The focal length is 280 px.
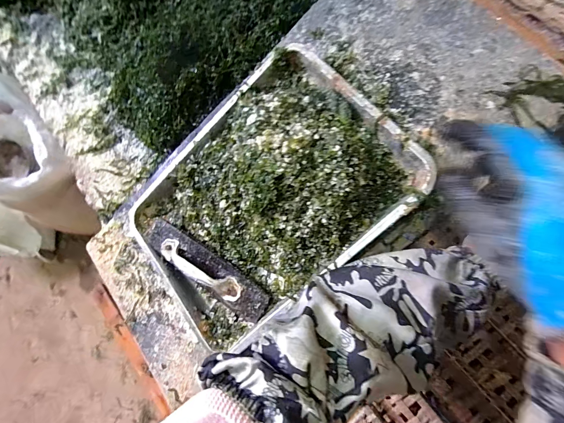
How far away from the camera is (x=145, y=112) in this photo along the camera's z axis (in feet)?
1.89

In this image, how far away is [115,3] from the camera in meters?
0.67

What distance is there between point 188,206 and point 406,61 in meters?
0.38

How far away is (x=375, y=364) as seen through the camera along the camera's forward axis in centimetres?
21.2

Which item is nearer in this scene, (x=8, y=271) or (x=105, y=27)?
(x=105, y=27)

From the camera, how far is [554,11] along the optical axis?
0.36 meters

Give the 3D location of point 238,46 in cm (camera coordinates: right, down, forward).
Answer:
(-9.4, -35.7, 61.2)

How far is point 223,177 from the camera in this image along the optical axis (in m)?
0.41

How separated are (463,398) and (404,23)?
50.5 centimetres

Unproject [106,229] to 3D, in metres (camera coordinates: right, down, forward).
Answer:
(-0.326, 0.034, 0.525)

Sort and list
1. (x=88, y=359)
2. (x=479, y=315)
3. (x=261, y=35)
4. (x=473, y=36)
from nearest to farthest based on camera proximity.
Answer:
1. (x=479, y=315)
2. (x=473, y=36)
3. (x=261, y=35)
4. (x=88, y=359)

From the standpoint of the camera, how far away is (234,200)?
1.328ft

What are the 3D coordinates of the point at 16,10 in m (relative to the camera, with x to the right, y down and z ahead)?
(-0.668, -0.505, 0.711)

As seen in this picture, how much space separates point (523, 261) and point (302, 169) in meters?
0.22

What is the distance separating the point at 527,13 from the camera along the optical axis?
0.39 meters

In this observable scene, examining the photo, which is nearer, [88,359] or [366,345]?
[366,345]

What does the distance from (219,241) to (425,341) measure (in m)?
0.29

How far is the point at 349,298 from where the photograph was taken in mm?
257

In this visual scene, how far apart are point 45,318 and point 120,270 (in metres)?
1.21

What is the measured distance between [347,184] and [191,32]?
0.54 meters

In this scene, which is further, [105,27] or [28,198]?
[28,198]

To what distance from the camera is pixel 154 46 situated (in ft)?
1.88

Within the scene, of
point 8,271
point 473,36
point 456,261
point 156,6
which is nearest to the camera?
point 456,261
